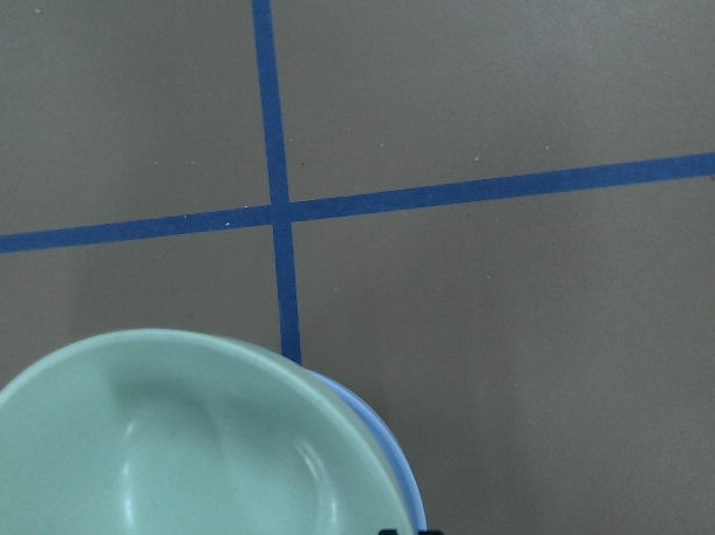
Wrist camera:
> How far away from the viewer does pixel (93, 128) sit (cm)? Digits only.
29.6
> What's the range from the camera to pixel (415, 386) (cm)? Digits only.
26.0
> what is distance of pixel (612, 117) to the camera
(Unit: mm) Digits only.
247
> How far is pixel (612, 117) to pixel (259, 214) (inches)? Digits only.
6.9
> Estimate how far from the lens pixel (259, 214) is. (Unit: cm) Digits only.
27.7
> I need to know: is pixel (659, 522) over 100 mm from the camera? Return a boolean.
True
